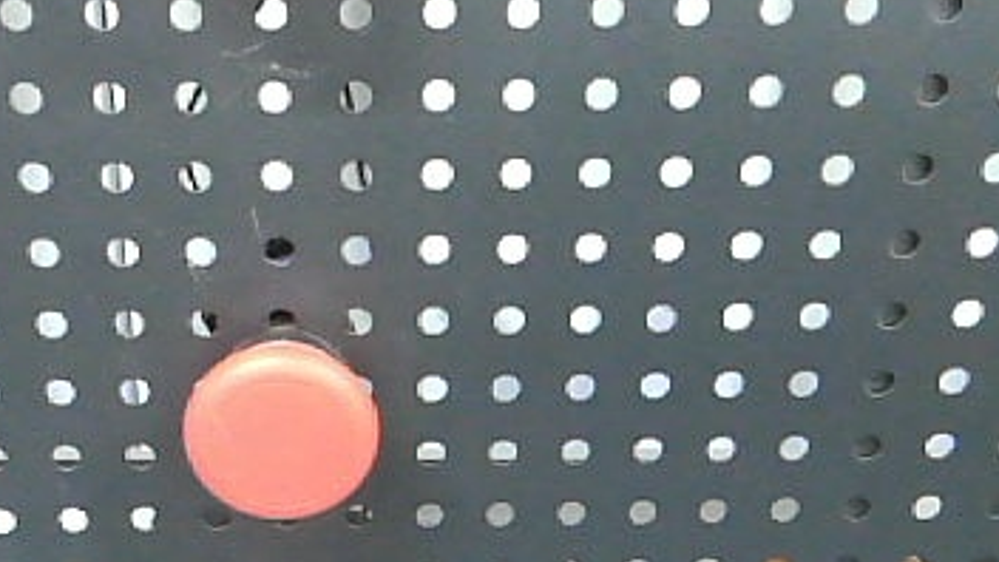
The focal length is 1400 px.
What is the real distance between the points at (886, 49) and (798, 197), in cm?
3.2
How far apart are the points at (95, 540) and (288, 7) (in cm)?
12.4
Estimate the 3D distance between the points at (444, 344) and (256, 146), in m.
0.057
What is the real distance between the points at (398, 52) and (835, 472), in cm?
13.5
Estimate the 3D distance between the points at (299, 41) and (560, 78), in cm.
5.0
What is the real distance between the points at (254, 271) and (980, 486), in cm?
16.9
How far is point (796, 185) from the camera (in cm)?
27.9
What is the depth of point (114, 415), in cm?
29.8
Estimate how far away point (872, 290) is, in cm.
29.0
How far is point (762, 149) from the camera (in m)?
0.275
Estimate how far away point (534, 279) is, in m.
0.285
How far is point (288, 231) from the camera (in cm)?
28.1
